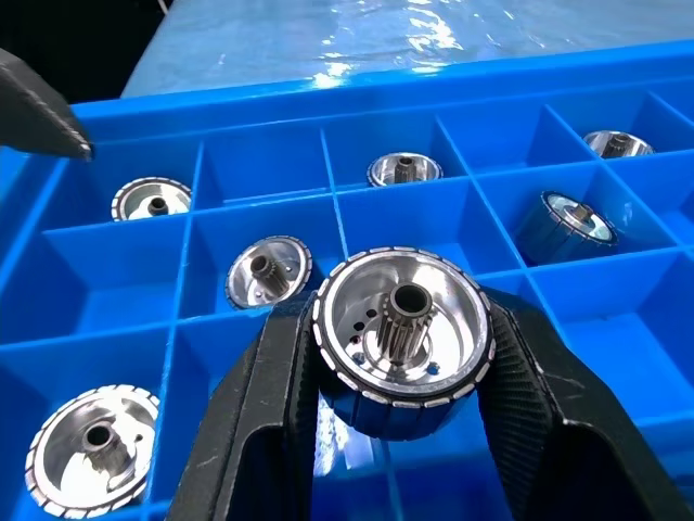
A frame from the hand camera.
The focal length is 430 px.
### I need the width of the metal roller at pixel x=401, y=326.
(A) 17 millimeters (B) 32 millimeters
(B)

